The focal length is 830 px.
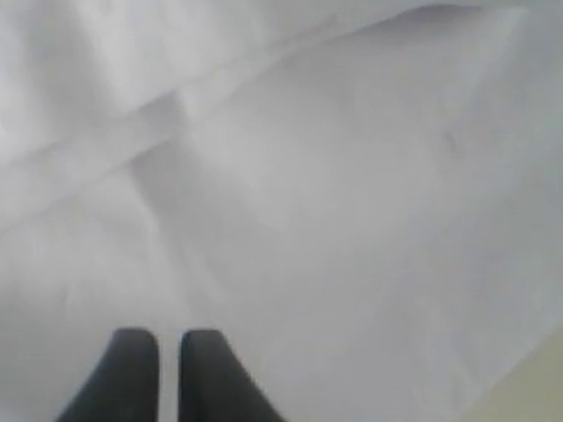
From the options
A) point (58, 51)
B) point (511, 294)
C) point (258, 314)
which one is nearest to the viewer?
point (58, 51)

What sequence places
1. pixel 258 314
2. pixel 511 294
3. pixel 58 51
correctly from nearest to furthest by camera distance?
pixel 58 51
pixel 258 314
pixel 511 294

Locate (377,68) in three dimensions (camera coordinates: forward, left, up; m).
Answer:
(0.214, -0.024, 0.036)

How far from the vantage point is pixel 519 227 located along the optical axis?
0.263 m

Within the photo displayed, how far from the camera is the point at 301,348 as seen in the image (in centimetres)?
21.1

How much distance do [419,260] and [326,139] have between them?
0.051 m

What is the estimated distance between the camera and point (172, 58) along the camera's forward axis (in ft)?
0.570

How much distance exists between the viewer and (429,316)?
0.242 meters

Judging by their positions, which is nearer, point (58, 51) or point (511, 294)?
point (58, 51)

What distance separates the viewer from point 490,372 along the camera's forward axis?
0.873 feet

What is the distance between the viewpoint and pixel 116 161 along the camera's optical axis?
0.557 feet

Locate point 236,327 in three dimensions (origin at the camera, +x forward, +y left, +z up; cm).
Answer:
(19.7, 1.1, -2.8)

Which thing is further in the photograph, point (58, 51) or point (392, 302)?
point (392, 302)

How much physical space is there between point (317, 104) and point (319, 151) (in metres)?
0.012

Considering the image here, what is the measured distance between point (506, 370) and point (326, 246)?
9.3 cm

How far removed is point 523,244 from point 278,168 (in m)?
0.102

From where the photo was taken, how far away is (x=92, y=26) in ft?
0.530

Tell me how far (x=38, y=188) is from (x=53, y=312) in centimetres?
2.6

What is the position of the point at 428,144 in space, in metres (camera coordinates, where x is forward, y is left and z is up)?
(0.231, -0.039, 0.018)

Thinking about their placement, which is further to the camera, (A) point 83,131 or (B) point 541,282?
(B) point 541,282

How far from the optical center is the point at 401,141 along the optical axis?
22.4cm

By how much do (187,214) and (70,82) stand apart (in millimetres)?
41

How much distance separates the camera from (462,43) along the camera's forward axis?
0.234 m
